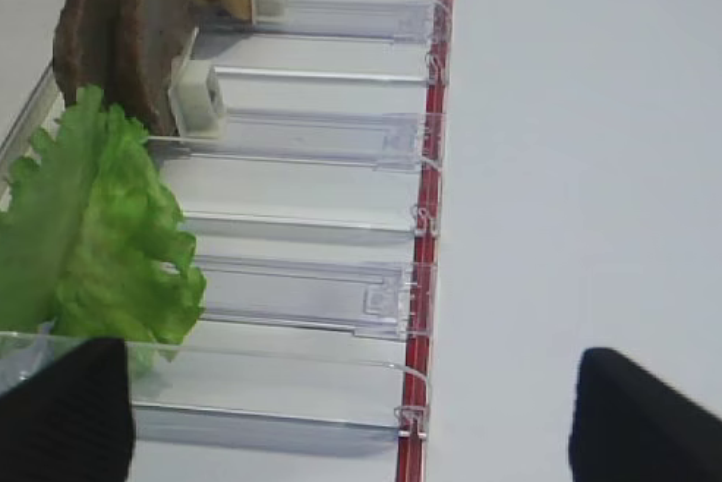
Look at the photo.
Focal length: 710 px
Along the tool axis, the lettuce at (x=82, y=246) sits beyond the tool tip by 16.5 centimeters.
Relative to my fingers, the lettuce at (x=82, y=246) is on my left.
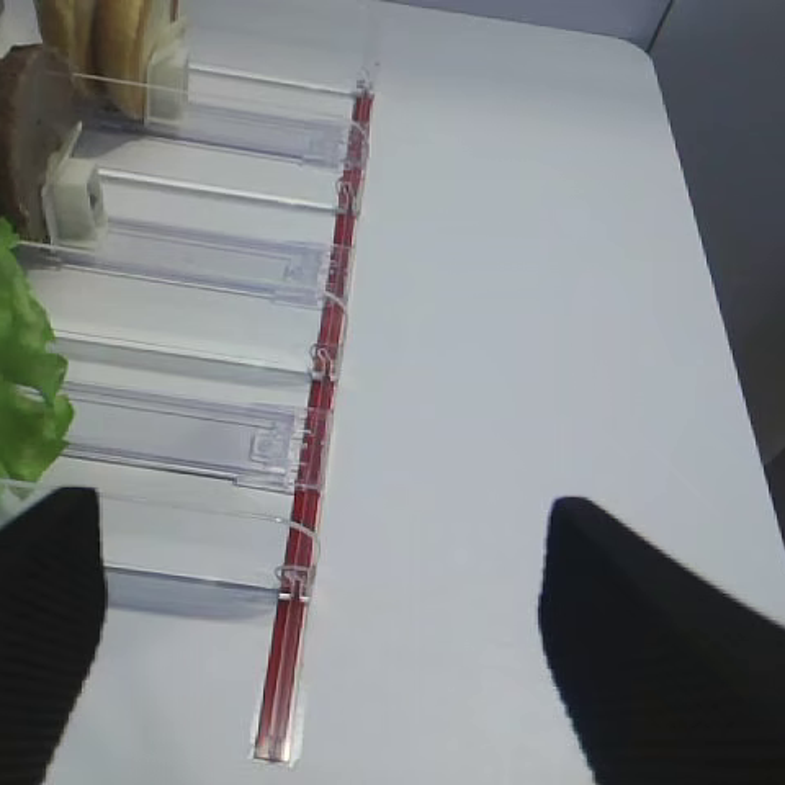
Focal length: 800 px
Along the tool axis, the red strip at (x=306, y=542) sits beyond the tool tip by 16.5 centimeters.
